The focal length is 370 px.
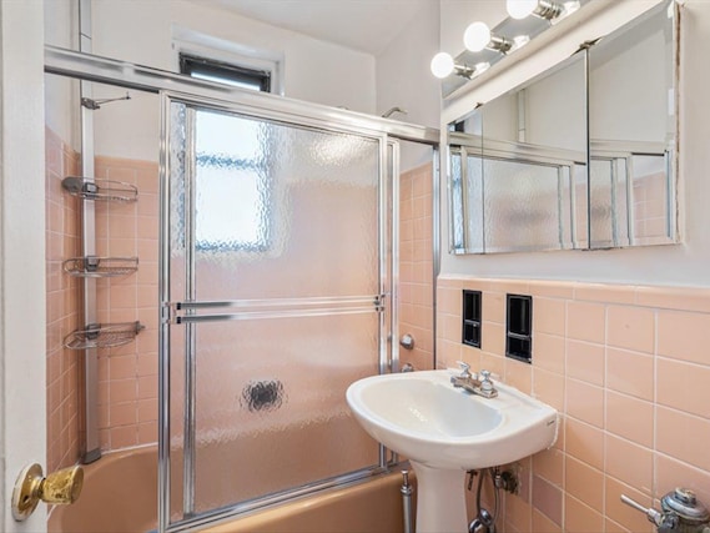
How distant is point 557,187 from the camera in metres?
1.12

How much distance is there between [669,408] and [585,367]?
0.68 feet

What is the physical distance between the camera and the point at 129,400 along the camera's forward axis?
1.87 meters

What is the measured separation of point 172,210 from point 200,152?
217 mm

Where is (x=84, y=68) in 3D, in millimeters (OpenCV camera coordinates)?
(-792, -581, 1112)

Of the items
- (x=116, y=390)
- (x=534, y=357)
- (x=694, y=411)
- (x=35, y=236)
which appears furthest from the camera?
(x=116, y=390)

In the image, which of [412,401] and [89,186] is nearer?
[412,401]

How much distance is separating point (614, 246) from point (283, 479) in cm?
137

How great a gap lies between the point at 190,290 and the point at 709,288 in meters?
1.39

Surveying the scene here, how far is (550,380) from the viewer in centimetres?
111

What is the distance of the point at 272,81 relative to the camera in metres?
2.19

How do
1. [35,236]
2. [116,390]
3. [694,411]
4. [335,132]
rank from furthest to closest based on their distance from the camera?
[116,390] > [335,132] > [694,411] > [35,236]

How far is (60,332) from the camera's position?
1.53m

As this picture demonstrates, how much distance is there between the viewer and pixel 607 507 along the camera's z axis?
938 millimetres

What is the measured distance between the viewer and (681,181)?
80 cm

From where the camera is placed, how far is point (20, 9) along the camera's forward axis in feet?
1.37

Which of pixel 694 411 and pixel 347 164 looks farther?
pixel 347 164

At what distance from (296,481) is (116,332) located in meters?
1.10

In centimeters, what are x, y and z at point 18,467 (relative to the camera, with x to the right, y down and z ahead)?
(-35, 21, 39)

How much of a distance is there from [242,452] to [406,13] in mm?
2195

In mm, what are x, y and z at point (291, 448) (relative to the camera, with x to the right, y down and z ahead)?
(-245, 711, 1441)

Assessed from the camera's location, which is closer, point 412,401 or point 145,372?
point 412,401

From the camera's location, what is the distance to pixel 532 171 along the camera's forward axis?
1.21m
